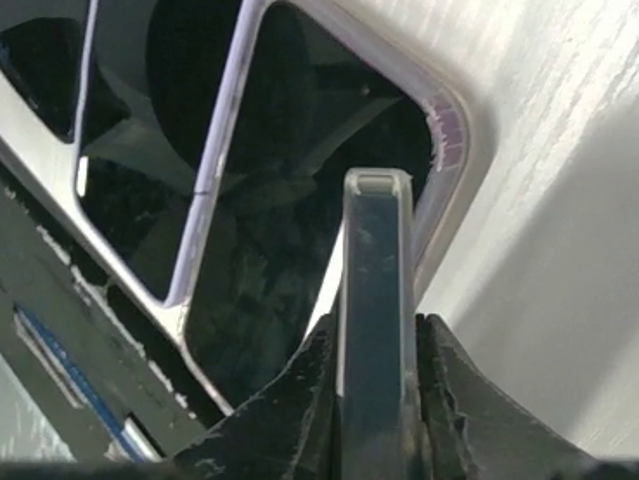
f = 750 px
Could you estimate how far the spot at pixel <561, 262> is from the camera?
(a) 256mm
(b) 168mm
(b)
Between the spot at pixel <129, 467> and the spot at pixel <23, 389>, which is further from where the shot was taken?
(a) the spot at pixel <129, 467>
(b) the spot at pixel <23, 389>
(b)
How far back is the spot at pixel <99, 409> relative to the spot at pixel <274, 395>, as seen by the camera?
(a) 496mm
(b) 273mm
(b)
